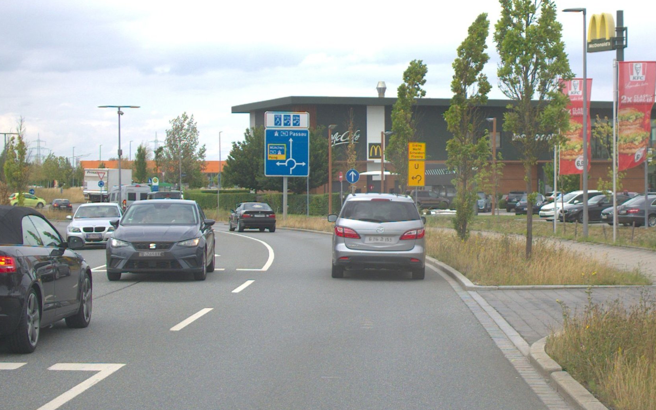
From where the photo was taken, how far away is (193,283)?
2311cm

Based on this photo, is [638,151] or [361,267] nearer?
[361,267]

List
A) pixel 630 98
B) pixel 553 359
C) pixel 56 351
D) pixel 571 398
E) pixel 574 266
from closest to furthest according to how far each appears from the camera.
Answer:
pixel 571 398
pixel 553 359
pixel 56 351
pixel 574 266
pixel 630 98

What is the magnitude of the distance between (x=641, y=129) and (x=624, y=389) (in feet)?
134

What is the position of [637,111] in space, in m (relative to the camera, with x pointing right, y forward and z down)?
(11.25, 49.20, -3.37)

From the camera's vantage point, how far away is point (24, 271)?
40.8 feet

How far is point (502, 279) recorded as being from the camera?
24.5 meters

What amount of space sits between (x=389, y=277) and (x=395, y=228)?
1.98 metres

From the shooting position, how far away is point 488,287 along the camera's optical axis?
22029mm

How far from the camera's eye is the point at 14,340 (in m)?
12.9

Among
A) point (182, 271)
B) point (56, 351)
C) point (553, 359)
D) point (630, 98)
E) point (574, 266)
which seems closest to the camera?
point (553, 359)

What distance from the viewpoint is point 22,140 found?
7648 cm

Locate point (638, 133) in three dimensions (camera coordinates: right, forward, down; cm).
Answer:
(1129, 4925, -258)

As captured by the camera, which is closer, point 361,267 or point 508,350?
point 508,350

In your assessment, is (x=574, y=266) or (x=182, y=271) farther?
(x=574, y=266)

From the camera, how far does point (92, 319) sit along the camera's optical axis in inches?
599

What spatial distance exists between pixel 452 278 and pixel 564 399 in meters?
15.6

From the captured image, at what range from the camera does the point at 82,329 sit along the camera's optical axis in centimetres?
1533

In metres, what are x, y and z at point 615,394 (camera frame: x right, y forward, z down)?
(2.05, 9.67, 1.35)

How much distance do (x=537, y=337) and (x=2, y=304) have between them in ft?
19.5

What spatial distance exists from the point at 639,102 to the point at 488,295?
29737mm

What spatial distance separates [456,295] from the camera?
2147 centimetres

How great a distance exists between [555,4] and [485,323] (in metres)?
11.3
